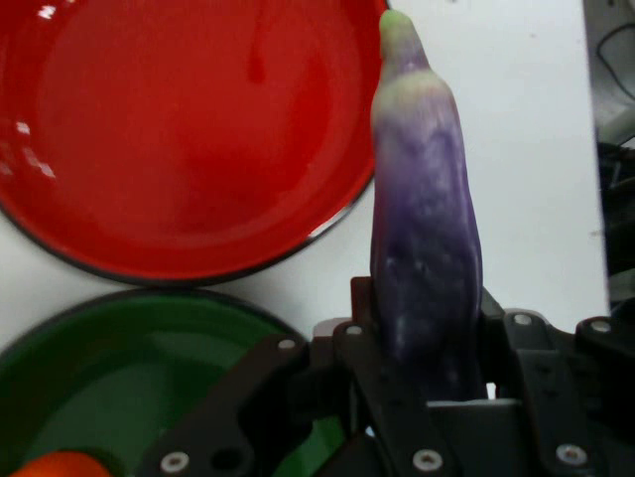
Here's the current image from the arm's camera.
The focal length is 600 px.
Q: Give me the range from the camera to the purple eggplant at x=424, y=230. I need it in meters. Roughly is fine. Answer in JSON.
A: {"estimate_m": 0.16}
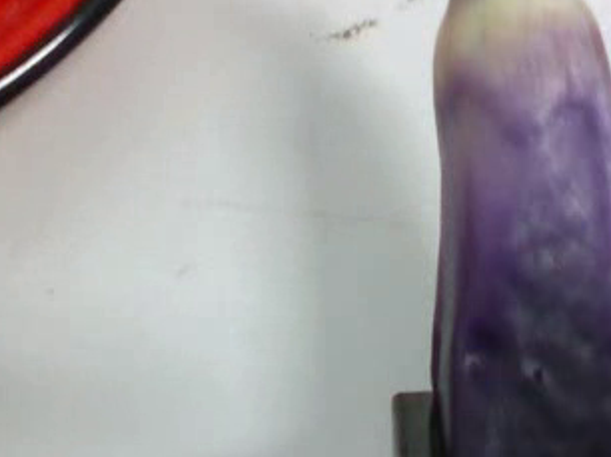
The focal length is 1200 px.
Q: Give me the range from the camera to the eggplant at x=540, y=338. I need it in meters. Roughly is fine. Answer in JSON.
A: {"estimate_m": 0.16}
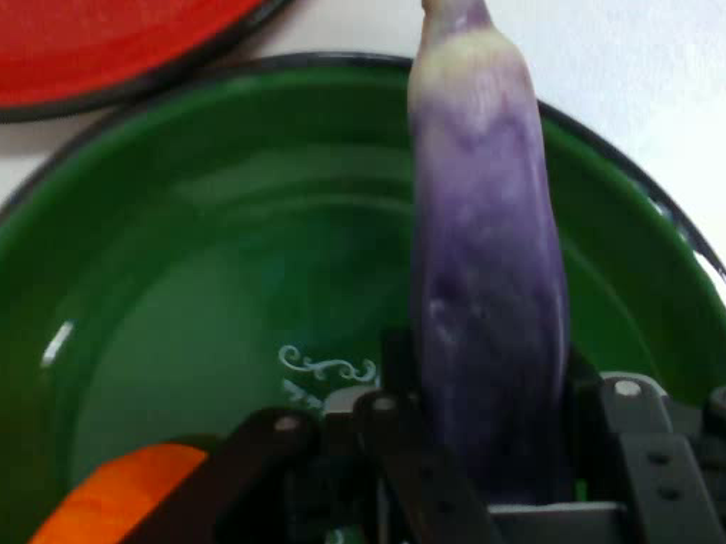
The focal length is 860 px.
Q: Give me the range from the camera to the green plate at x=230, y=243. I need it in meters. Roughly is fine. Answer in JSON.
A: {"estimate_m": 0.24}
